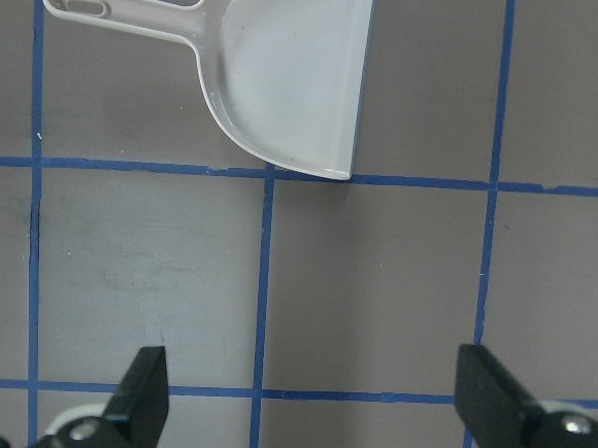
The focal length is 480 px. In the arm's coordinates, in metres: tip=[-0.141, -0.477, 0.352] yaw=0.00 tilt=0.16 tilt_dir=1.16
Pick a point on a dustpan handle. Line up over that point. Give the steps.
Dustpan handle: at (152, 18)
Where the gripper would land: (274, 260)
Offset right in the picture ≈ -0.105 m
Offset up in the picture ≈ 0.218 m
Picture right, in the arm's axes = (cos(yaw), sin(yaw)) = (cos(0.00), sin(0.00)) = (1.000, 0.000)
Picture up, in the arm's axes = (-sin(yaw), cos(yaw)) = (0.000, 1.000)
Move = offset right × picture right + offset up × picture up = -0.105 × (1.000, 0.000) + 0.218 × (0.000, 1.000) = (-0.105, 0.218) m
Goal = tip + move = (-0.141, -0.477) + (-0.105, 0.218) = (-0.246, -0.259) m
Distance to move = √((-0.105)² + 0.218²) = 0.242 m
Lined up before the move (within 0.02 m)? 0.242 ≥ 0.02, so no
